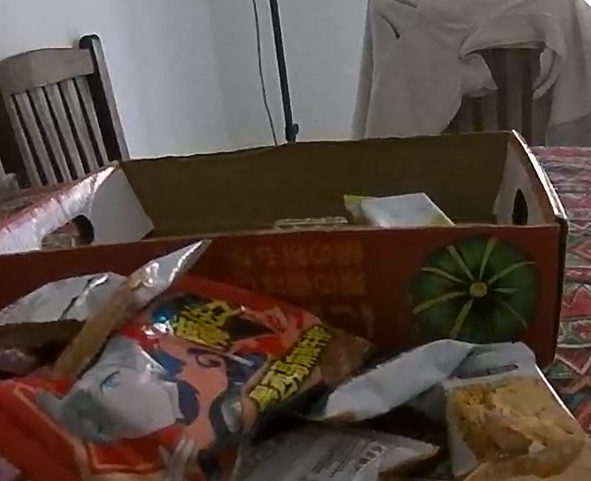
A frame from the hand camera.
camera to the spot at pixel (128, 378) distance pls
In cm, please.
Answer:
18.6 cm
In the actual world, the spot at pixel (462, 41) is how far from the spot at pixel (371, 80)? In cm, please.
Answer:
21.1 cm
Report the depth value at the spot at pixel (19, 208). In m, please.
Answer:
0.782 m
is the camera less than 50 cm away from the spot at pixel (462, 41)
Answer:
no
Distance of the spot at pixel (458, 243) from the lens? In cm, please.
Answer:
26.3 cm
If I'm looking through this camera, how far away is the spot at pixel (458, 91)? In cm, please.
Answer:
122.8 cm
